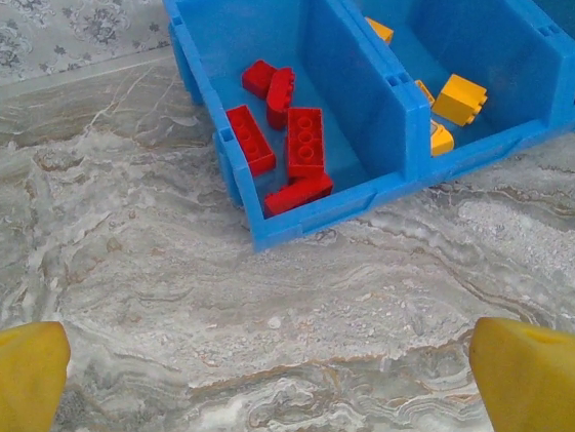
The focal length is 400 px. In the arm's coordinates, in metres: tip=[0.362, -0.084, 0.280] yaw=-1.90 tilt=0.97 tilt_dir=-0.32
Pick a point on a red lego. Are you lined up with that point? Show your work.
Red lego: pixel (259, 155)
Spot straight below the gripper: (270, 399)
Offset right in the picture ≈ -0.008 m
Offset up in the picture ≈ 0.202 m
Picture right, in the arm's axes = (cos(yaw), sin(yaw)) = (cos(-1.90), sin(-1.90)) = (-0.323, -0.946)
Picture up, in the arm's axes = (-sin(yaw), cos(yaw)) = (0.946, -0.323)
Move = offset right × picture right + offset up × picture up = -0.008 × (-0.323, -0.946) + 0.202 × (0.946, -0.323) = (0.194, -0.058) m
Goal = tip + move = (0.362, -0.084) + (0.194, -0.058) = (0.556, -0.142) m
Distance to move = √(0.194² + (-0.058)²) = 0.202 m
Lined up (within 0.02 m)? 0.202 ≥ 0.02, so no
